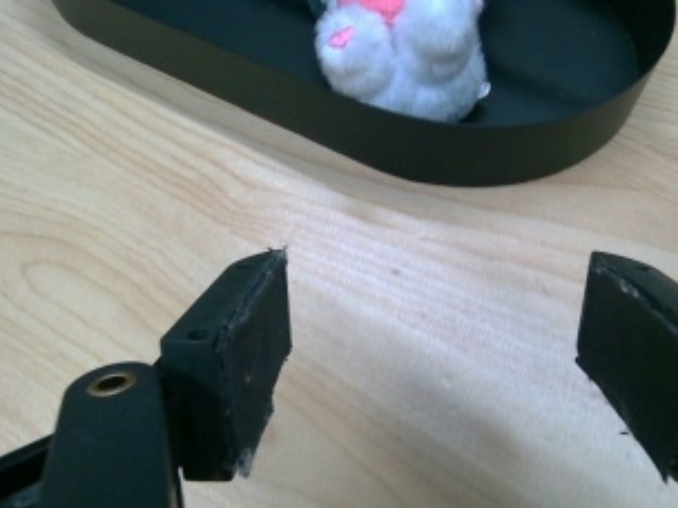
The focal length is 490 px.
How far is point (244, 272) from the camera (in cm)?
9.0
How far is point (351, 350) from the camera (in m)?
0.143
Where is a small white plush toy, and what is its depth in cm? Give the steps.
Pixel: (398, 47)
Edge pixels: (320, 60), (482, 60)
Size in pixels = 482 - 320 = 162 px
Real size ≈ 5.5 cm
Depth = focal length * real size / size in pixels = 490 * 5.5 / 162 = 16.6 cm
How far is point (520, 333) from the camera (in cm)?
14.6
